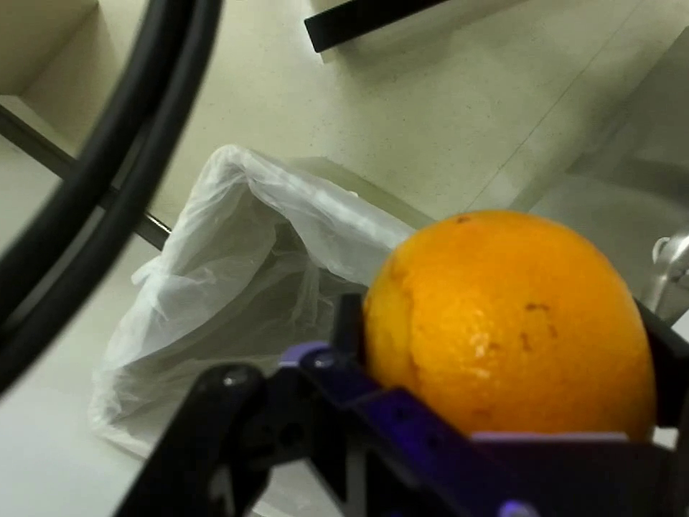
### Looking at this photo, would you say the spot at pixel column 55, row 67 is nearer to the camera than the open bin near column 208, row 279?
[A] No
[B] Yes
A

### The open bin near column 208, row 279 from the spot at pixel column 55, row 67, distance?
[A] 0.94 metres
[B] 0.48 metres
A

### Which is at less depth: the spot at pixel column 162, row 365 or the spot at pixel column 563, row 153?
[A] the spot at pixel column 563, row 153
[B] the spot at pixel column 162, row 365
B

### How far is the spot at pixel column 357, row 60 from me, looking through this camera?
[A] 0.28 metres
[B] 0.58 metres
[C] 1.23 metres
C

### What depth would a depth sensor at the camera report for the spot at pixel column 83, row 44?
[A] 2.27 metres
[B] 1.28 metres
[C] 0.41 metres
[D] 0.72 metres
B

